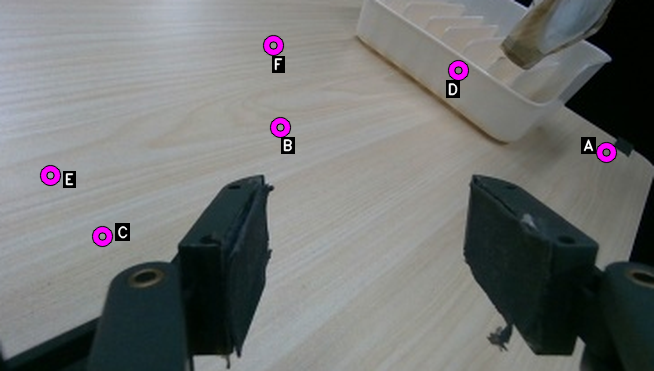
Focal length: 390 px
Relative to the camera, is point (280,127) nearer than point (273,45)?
Yes
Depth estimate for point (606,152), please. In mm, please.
455 millimeters
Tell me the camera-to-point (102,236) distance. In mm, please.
172 millimeters
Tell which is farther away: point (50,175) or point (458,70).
Point (458,70)
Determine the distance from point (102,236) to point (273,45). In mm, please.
251 millimeters
